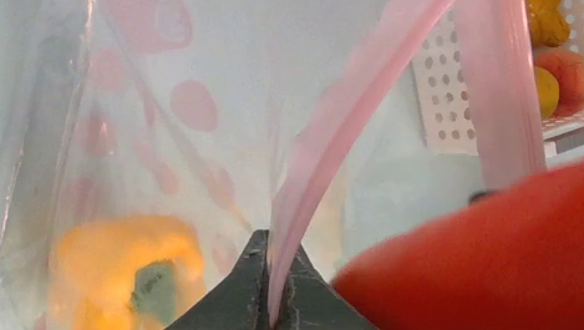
pixel of the zip-top bag: (161, 62)
pixel (29, 75) camera depth: 31.0 cm
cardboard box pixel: Not in the image
